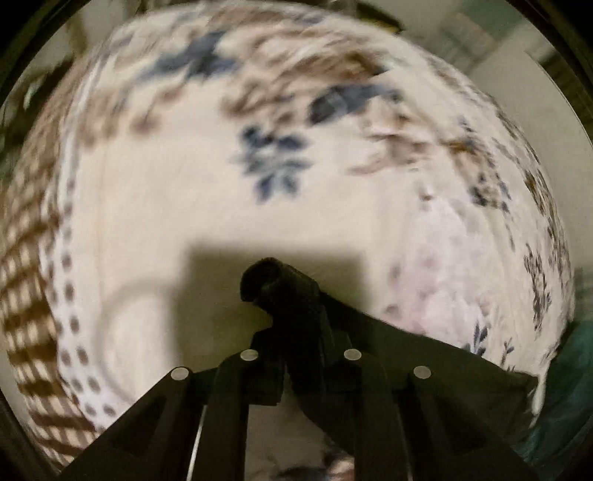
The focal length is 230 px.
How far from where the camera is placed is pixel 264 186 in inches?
4.85

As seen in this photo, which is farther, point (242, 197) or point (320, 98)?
point (320, 98)

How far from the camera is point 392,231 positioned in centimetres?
14.0

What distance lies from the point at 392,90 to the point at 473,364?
0.909 ft

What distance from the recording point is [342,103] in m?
0.157

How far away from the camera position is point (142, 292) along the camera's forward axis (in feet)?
0.310

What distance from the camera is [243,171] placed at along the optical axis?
121 mm

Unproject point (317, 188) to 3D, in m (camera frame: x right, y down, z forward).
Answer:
(0.013, -0.038, 0.133)

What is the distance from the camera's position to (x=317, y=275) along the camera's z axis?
123 mm

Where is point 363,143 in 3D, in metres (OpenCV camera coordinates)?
(0.050, -0.081, 0.152)

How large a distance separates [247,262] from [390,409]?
0.091 m

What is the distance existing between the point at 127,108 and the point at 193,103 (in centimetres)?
5.4

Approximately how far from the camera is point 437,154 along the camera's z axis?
0.178m

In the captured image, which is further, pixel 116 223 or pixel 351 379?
pixel 116 223

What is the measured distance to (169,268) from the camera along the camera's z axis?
0.101 m

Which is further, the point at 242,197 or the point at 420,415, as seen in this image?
the point at 242,197

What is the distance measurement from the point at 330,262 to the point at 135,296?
10.7 centimetres
